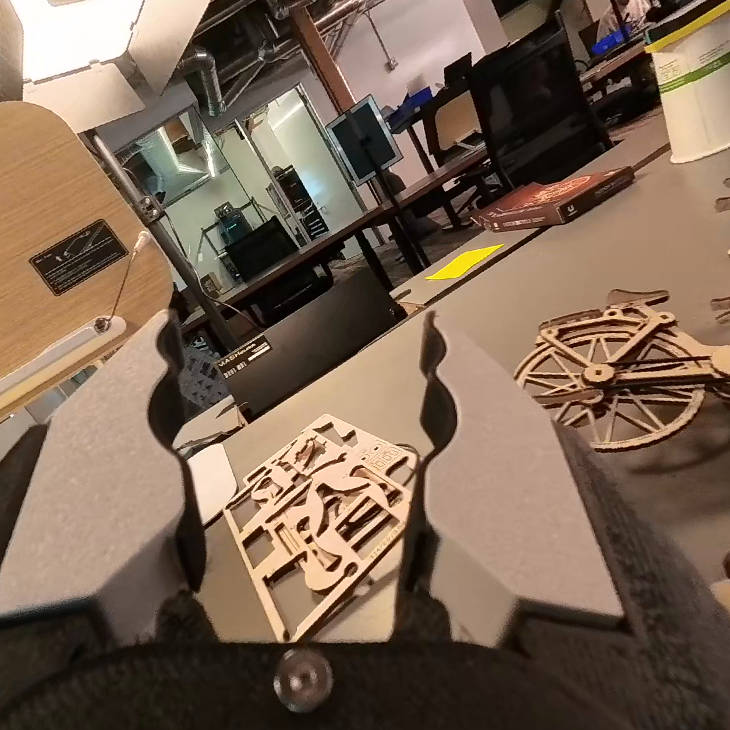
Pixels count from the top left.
**Looking at this photo, is the surface at 290,385 farther from the camera than the surface at 284,251?**
no

**The surface at 177,69: how much farther than the surface at 563,457? Use a full sentence.**
The surface at 177,69 sits deeper in the scene than the surface at 563,457, by 4.206 m.

**Can you tell me which is farther away, the surface at 707,54 or the surface at 539,136? Use a full sentence.**
In this photo, of the surface at 707,54 and the surface at 539,136, the more distant one is the surface at 539,136.

**From this vantage point, how far off is the surface at 387,429? Answer in a sentence.**
The distance from the camera to the surface at 387,429 comes out to 0.336 m.

**Taking depth into account, what's the distance between the surface at 707,54 and the surface at 539,136? Use a full sentence.**
Measured point to point, the surface at 707,54 and the surface at 539,136 are 1.902 m apart.

